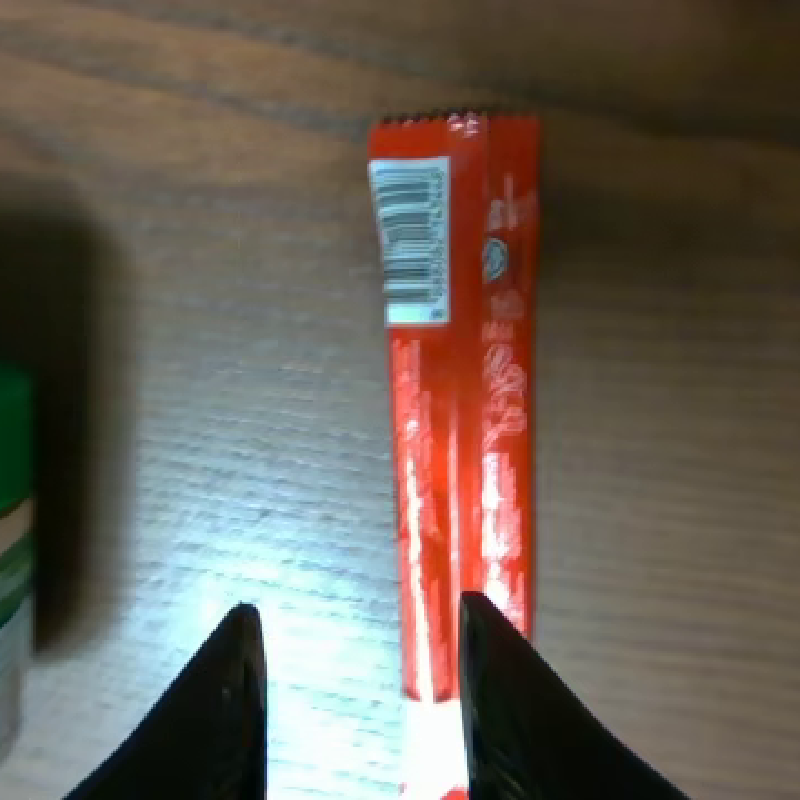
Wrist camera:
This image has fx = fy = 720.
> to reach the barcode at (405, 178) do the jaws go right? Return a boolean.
true
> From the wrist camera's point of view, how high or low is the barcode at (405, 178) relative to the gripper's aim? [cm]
5.1 up
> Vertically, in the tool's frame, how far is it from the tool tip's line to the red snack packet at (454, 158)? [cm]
5.5 up
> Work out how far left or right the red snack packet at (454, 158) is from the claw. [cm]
2.2 to the right
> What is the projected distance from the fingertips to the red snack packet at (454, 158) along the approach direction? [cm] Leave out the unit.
7.8
